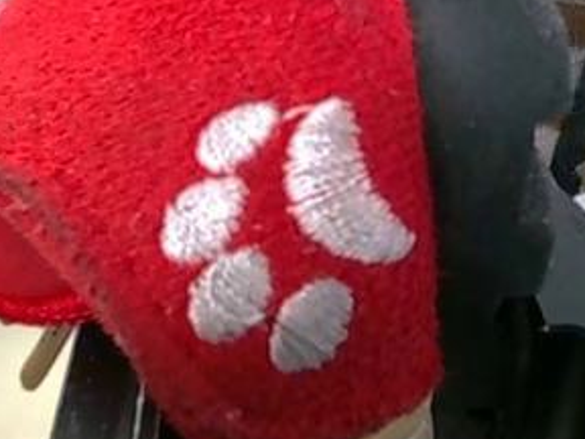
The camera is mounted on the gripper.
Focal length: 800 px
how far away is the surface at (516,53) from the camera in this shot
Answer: About 0.057 meters.
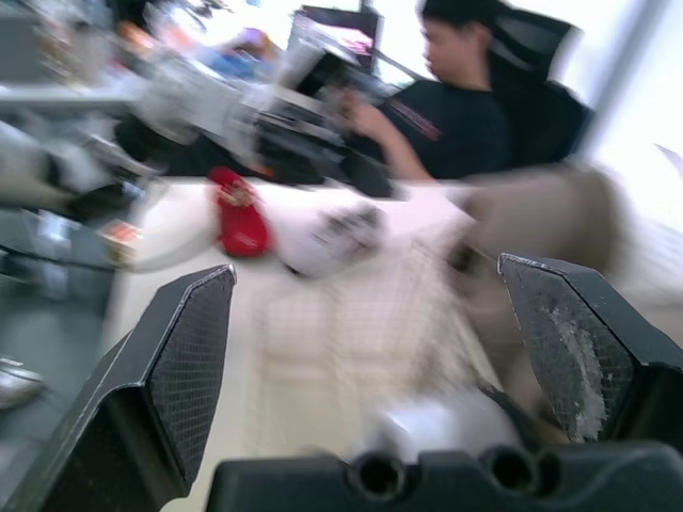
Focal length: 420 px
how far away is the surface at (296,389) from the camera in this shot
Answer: About 0.422 meters.
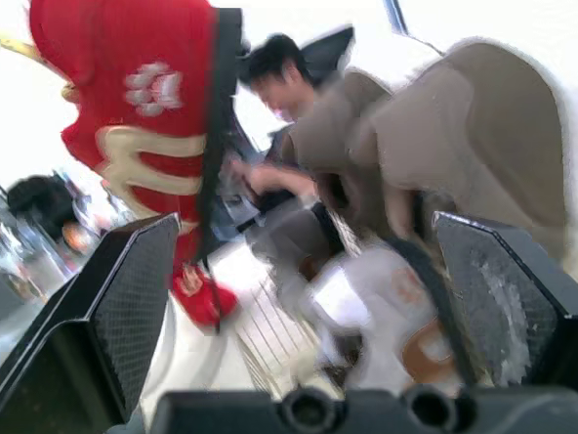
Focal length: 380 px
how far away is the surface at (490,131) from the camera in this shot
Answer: About 0.149 meters.
